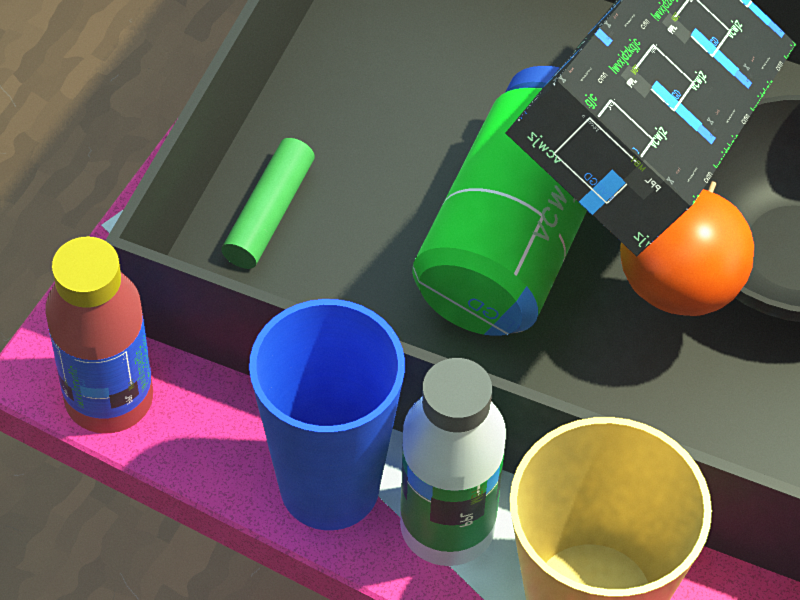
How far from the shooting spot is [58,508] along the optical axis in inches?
71.50

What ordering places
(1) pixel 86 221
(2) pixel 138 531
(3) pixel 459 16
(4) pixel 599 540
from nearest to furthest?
(4) pixel 599 540 < (3) pixel 459 16 < (2) pixel 138 531 < (1) pixel 86 221

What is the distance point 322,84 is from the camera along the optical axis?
4.141ft

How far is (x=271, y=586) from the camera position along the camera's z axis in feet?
5.850

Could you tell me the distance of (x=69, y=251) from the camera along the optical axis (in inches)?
41.93

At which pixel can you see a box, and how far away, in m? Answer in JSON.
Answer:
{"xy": [651, 108], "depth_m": 1.057}

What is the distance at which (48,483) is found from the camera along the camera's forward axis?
182.8 cm

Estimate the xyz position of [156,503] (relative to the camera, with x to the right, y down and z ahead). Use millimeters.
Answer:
(-119, 99, 1149)

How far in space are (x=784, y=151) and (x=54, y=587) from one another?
0.783m

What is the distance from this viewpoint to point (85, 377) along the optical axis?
3.620 feet

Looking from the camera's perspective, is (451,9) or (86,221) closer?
(451,9)

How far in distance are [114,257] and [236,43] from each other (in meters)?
0.173

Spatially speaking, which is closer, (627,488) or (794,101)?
(627,488)

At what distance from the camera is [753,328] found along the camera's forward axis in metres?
1.183

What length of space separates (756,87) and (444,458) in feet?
0.815

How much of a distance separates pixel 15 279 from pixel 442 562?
898 mm

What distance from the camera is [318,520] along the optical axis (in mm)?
1111

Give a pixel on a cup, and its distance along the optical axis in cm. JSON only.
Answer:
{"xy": [607, 513], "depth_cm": 109.4}

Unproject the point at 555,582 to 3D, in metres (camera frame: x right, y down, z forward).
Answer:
(0.067, 0.121, 1.006)
